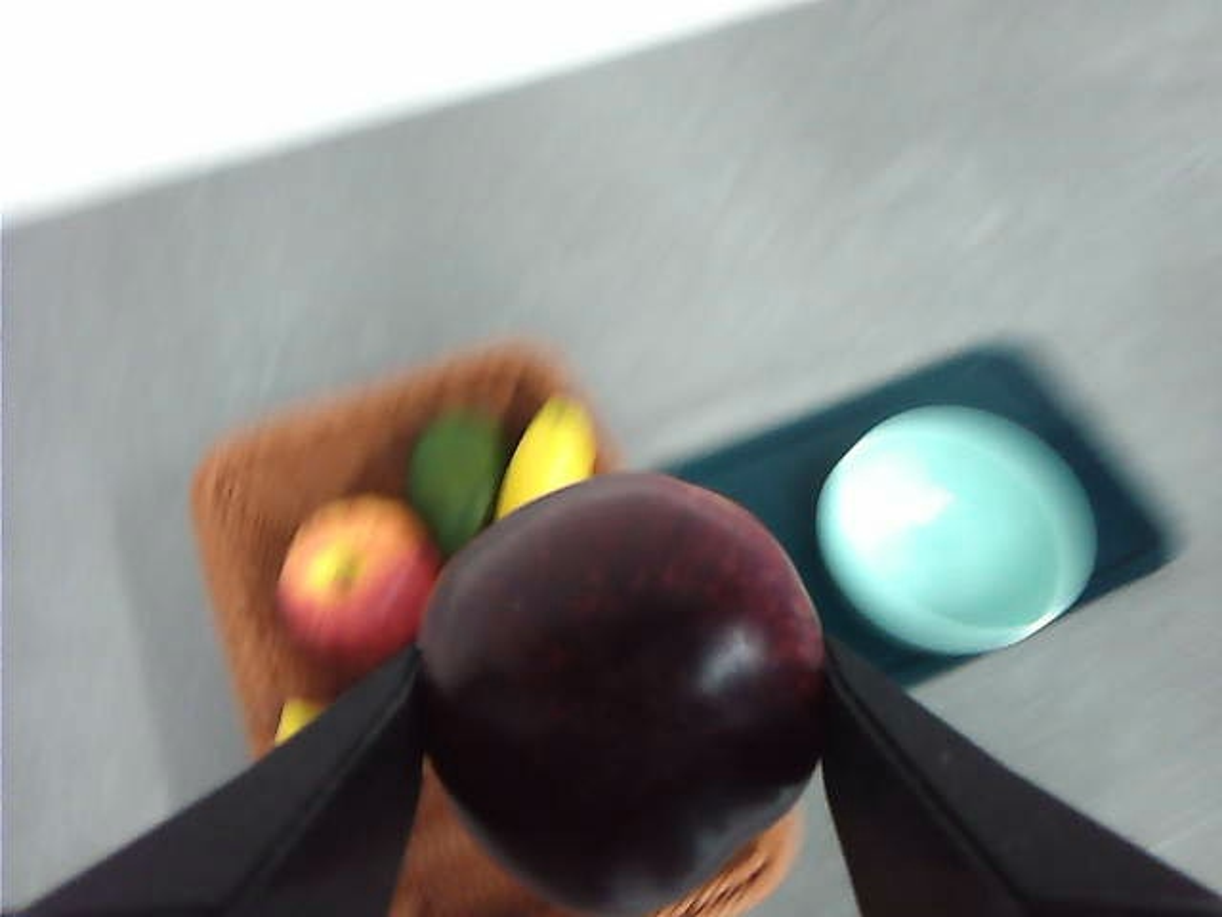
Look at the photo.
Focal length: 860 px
Pulled directly away from the camera, would the plum lead the way ahead of the green fruit at [461, 480]?
[A] yes [B] no
-> B
Suppose a light puff of air blows the red apple slightly toward the camera's left. Do the red apple and the plum end up closer together or further apart?
[A] further apart [B] closer together
-> A
Looking from the camera, should the label 'the red apple is on the left of the plum' be rejected?
[A] no [B] yes
-> A
